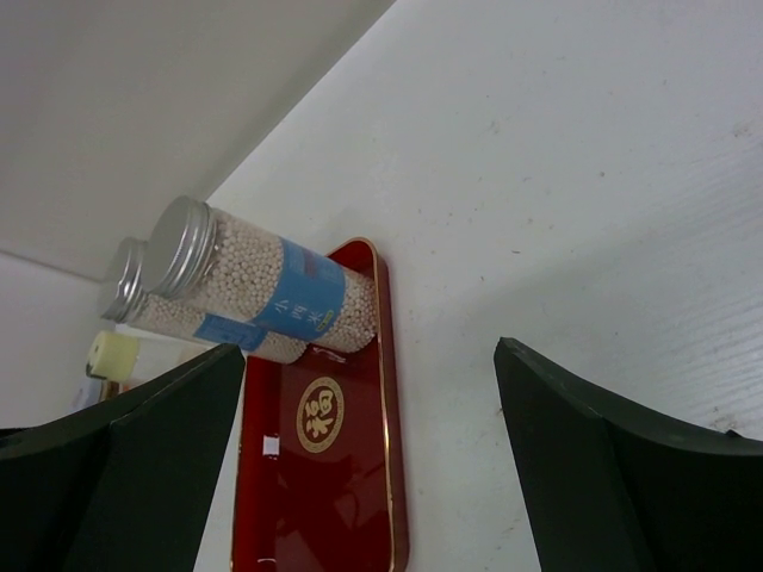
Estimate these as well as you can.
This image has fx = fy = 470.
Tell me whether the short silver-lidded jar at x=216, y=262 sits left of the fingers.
yes
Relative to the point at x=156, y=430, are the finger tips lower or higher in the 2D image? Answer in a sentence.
In the 2D image, the finger tips appear higher than the point at x=156, y=430.
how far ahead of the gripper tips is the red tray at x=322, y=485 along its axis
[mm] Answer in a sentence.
The along-axis distance from the fingertips to the red tray at x=322, y=485 works out to 25 millimeters.
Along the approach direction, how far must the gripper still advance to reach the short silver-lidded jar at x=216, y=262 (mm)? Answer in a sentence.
Depth-wise, along the approach, the short silver-lidded jar at x=216, y=262 lies in front of the fingers by 93 millimeters.
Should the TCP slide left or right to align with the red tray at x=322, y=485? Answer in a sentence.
Relative to my fingers, the red tray at x=322, y=485 is on my left.
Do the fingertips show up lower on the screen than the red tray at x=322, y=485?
No.
